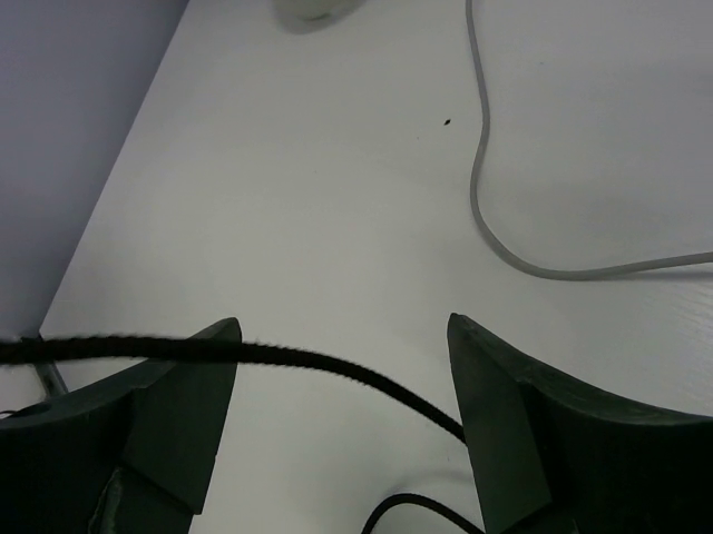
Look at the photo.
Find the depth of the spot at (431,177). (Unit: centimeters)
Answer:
27 cm.
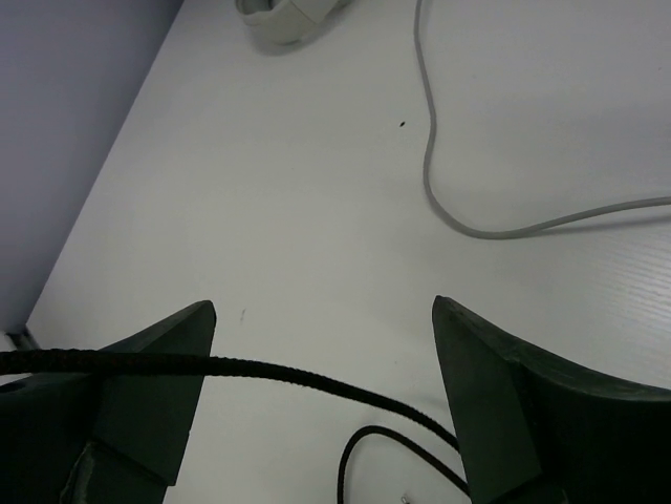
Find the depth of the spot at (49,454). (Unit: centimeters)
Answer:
7 cm.
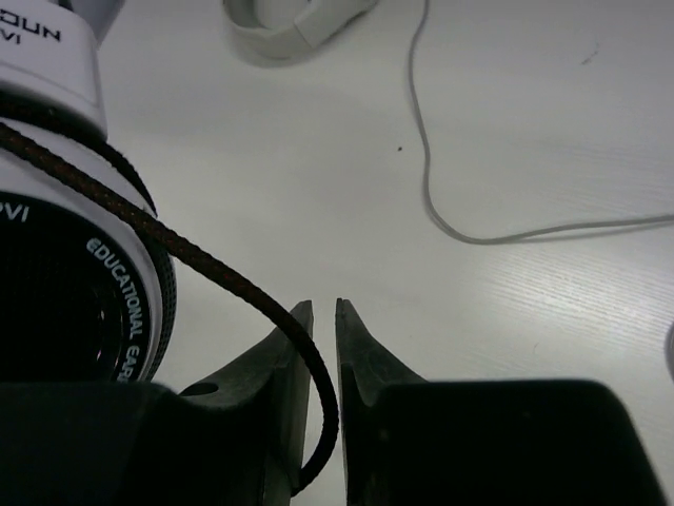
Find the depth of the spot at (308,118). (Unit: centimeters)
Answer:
45 cm.
